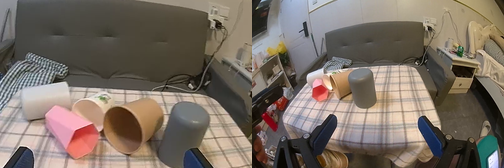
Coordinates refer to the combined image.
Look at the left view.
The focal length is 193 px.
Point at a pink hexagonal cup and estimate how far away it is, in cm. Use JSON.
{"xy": [71, 133], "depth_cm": 28.7}
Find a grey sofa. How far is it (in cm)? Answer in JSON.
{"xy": [109, 44], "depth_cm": 104.1}
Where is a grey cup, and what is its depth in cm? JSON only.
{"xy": [183, 133], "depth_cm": 27.2}
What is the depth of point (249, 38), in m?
1.085
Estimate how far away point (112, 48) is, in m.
1.046
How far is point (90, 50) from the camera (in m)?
1.054
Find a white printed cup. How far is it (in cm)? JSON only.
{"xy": [93, 107], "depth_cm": 35.9}
